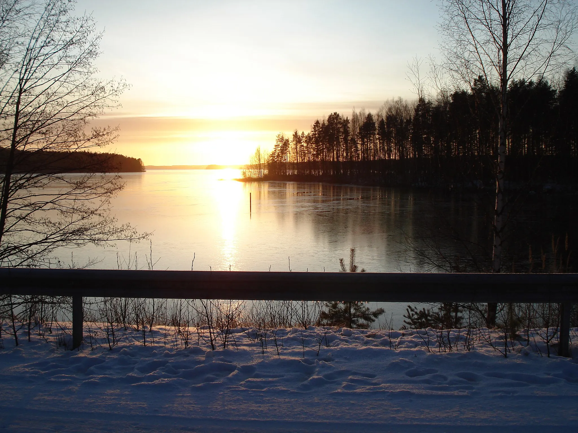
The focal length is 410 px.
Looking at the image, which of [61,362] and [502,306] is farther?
[502,306]

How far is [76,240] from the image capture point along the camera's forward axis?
9.28m

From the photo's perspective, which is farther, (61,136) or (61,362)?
(61,136)

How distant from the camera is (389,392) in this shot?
3545 millimetres

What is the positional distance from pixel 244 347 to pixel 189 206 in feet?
150

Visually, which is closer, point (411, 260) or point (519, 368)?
point (519, 368)

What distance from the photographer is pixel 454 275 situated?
4.44 meters

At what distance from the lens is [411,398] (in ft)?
11.3

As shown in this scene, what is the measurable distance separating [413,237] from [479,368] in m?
20.5

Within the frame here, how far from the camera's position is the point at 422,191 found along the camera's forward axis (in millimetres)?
65500

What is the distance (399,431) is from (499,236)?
6.72 metres

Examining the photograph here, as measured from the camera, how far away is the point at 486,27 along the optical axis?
823cm

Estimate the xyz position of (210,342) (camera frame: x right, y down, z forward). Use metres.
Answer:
(-0.90, 1.45, 4.74)

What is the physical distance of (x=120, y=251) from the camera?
2072 centimetres

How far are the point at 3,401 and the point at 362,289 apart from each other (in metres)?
3.38

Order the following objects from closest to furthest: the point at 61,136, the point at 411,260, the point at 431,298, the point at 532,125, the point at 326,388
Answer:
1. the point at 326,388
2. the point at 431,298
3. the point at 61,136
4. the point at 532,125
5. the point at 411,260

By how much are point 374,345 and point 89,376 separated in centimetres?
296

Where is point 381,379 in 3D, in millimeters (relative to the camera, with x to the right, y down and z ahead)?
(853, 1498, 3793)

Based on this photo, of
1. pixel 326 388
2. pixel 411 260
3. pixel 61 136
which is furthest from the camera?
pixel 411 260

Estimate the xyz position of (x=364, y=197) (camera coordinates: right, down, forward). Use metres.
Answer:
(10.35, -2.56, 56.47)

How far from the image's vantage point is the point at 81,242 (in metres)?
10.0

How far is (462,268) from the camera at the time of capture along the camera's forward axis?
10508 mm

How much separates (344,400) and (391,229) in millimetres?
25646
